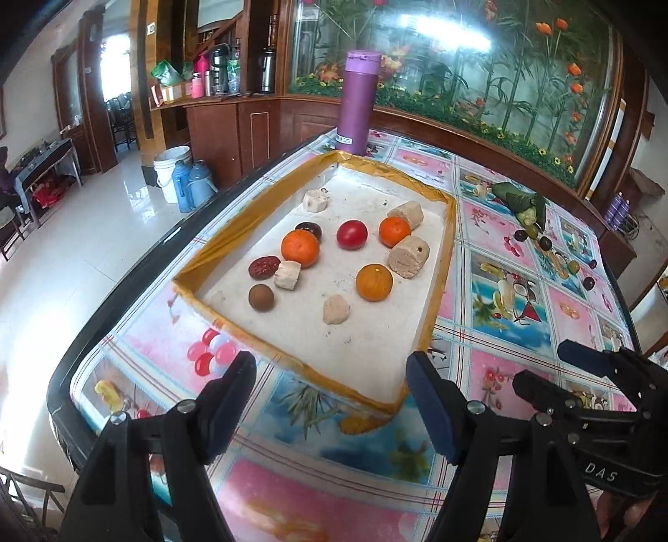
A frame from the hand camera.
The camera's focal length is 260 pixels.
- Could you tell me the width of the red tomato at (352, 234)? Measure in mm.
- 33 millimeters
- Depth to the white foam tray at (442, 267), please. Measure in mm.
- 226 millimeters
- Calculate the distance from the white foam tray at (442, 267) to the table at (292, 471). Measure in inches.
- 8.3 inches
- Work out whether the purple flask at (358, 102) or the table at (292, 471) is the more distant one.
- the purple flask
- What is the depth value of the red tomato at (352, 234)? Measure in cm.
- 25.5 centimeters
